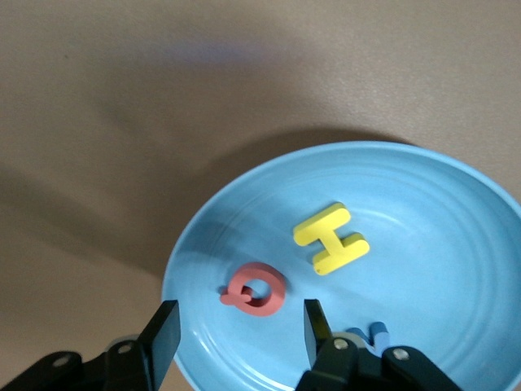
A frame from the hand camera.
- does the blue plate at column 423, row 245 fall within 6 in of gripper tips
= yes
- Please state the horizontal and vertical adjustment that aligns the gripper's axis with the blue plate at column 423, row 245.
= right by 3.8 in / up by 1.3 in
